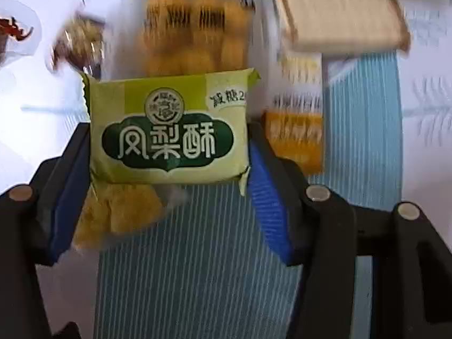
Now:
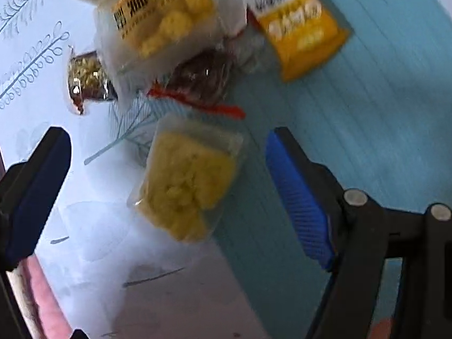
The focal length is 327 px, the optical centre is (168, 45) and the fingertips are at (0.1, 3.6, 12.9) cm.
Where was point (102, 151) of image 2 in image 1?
[46, 111]
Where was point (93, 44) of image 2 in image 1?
[107, 13]
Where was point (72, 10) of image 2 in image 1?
out of view
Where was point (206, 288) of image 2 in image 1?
[64, 286]
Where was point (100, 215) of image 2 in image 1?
[5, 161]
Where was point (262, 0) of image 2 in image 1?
[281, 97]
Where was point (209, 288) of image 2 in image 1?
[67, 287]
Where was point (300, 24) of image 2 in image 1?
[296, 140]
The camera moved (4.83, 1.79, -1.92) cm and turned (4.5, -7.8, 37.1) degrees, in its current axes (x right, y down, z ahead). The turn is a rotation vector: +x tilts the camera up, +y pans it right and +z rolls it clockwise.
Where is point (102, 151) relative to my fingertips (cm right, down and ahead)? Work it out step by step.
Match in image 1: (46, 111)
Lens distortion: small
Corrected for the turn = (46, 111) rotated by (-4.5, 7.8, -37.1) degrees = (160, 181)
Shift in x = 160 − 102 = 58 px
Pixels from centre = 160 − 168 = -8 px
Depth = (focal length × move right − pixels from centre × move ahead) ÷ shift = (327 × 4.83 − (-8) × (-1.92)) ÷ 58 = (1579.41 − 15.36) ÷ 58 = 1564.05 ÷ 58 = 27.0 cm
Right of the camera ≈ -5.7 cm
Down from the camera ≈ 9.3 cm
From the fingertips = (right, down, depth) − fingertips = (-5.7, 9.3, 27.0) − (0.1, 3.6, 12.9) = (-5.8, 5.7, 14.1) cm
Would closing now pinch that exact spot? no
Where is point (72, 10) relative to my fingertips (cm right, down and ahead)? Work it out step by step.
Match in image 1: out of view, so can't triangulate
Estimated depth ≈ 33.1 cm
Right of the camera ≈ -10.1 cm
Down from the camera ≈ -3.6 cm
From the fingertips = (right, down, depth) − fingertips = (-10.1, -3.6, 33.1) − (0.1, 3.6, 12.9) = (-10.2, -7.2, 20.2) cm
Would closing now pinch that exact spot? no
